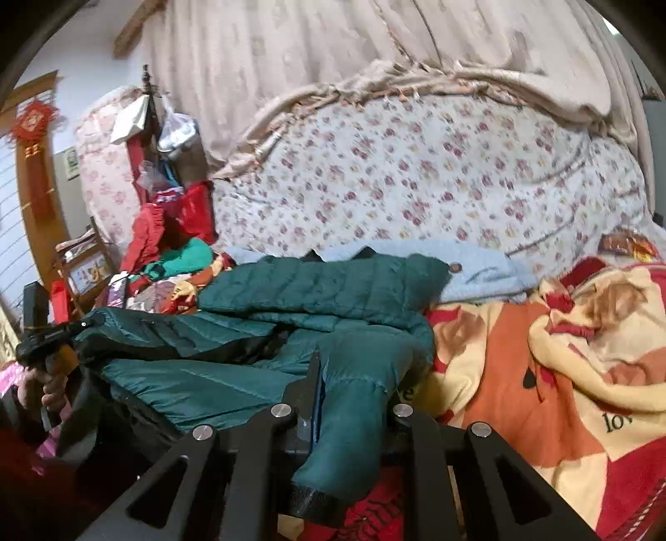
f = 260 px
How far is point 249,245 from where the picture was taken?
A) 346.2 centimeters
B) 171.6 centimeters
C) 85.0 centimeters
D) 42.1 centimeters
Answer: C)
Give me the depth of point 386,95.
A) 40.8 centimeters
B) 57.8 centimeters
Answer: B)
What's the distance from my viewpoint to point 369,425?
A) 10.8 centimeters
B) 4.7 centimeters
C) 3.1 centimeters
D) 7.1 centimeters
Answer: D)
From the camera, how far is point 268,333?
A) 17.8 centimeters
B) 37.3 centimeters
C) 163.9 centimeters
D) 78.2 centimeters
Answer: B)
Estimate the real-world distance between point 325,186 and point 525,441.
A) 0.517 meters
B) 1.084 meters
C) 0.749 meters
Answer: C)
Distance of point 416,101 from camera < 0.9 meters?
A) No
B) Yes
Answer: B)
